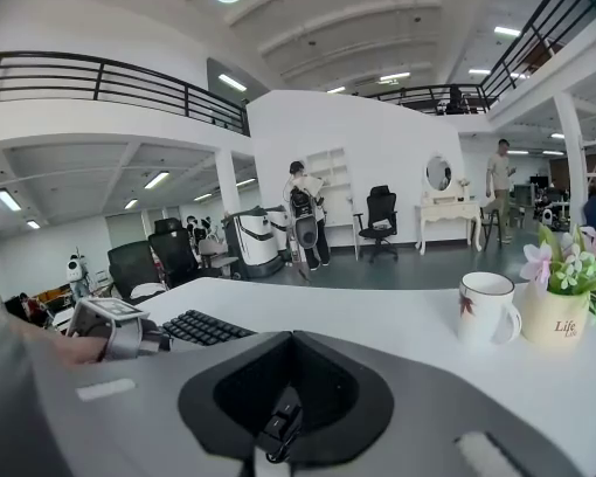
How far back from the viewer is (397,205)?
278.4 centimetres

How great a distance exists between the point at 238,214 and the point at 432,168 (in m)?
3.225

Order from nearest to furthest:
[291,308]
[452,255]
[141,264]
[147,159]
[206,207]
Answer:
[291,308] < [141,264] < [452,255] < [147,159] < [206,207]

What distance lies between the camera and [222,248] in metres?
2.448

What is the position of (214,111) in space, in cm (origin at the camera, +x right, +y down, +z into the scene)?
(-167.9, -261.2, 296.6)

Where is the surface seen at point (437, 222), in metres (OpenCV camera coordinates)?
(2.358, -0.284, 2.551)

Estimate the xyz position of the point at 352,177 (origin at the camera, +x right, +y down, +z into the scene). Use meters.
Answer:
(0.963, -1.090, 2.986)

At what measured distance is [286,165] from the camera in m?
3.434

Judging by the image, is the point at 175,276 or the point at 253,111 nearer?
the point at 175,276

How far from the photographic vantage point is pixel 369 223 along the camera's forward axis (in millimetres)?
2925

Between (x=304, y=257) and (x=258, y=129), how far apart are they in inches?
116.32

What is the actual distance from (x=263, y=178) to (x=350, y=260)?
8.192 feet

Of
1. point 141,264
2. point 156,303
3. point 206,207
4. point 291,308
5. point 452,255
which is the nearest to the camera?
point 291,308

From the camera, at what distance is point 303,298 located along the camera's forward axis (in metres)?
0.447

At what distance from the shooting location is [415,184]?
8.529 ft

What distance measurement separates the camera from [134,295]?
1.211m

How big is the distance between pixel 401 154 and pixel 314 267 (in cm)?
237.1

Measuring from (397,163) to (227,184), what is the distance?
9.946 ft

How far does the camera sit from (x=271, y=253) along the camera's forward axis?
2.835m

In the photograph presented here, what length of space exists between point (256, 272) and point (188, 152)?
291.6 centimetres

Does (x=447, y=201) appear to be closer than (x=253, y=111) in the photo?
Yes

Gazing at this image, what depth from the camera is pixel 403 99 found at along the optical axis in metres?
3.468

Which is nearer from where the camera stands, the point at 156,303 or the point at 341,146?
the point at 156,303
